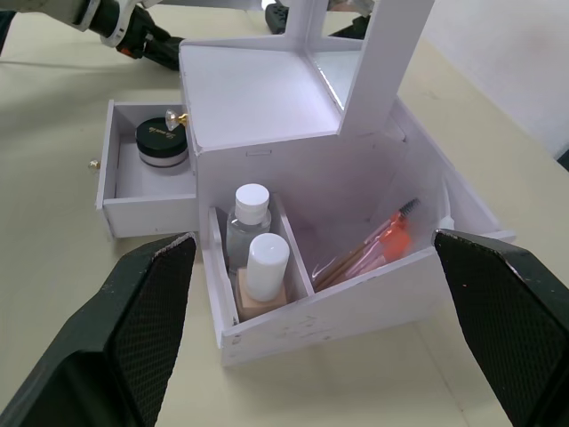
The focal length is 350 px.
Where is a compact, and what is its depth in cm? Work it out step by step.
Position in the image: (163, 147)
Edges: (157, 117), (165, 166)
Size in pixels = √((165 - 157)² + (166 - 117)²) = 50 px
Physical size ≈ 5.7 cm
Distance from the camera = focal length · physical size / size in pixels = 350 · 5.7 / 50 = 39.9 cm
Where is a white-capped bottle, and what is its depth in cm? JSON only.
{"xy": [250, 217], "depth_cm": 26.2}
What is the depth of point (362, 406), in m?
0.281
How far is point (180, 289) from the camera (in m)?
0.088
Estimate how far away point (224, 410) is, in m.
0.261
